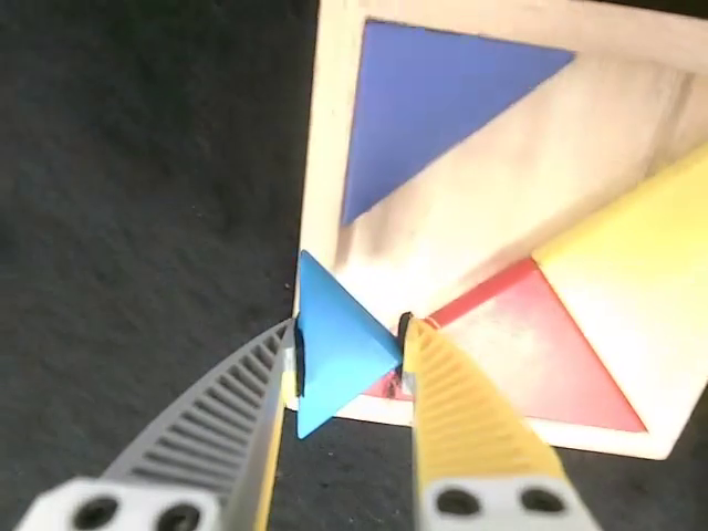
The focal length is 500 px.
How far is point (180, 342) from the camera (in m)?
0.155
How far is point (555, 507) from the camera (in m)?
0.073
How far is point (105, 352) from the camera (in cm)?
15.9
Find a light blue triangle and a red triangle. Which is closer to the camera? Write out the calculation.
Light blue triangle: at (337, 349), depth ≈ 11.6 cm
Red triangle: at (531, 354), depth ≈ 14.5 cm
Comparison: 11.6 < 14.5
Answer: light blue triangle
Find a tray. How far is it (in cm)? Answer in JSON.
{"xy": [315, 166], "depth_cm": 12.4}
